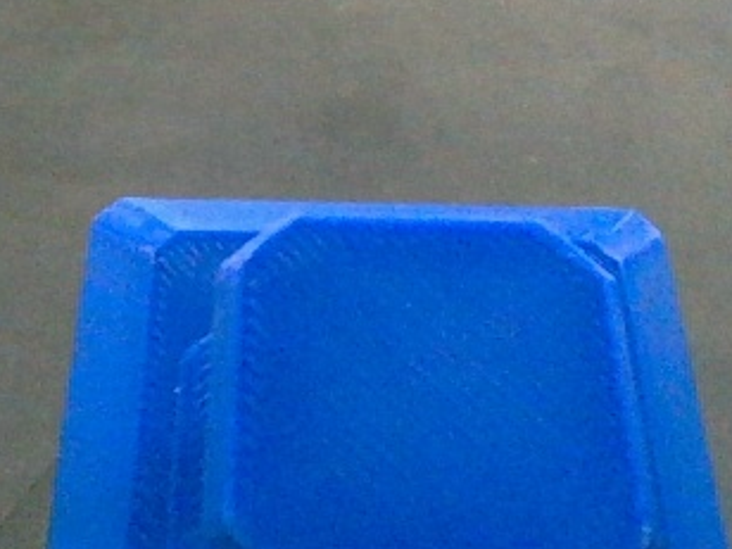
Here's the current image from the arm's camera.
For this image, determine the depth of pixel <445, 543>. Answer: It's about 2.5 in away.
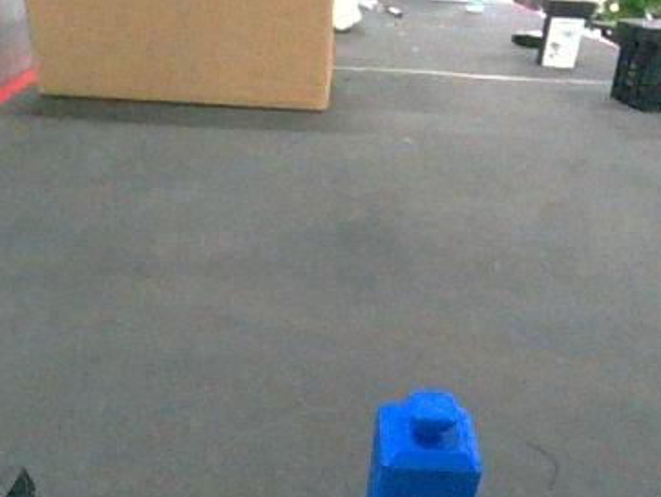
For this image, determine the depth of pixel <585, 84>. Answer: It's about 59.6 in away.
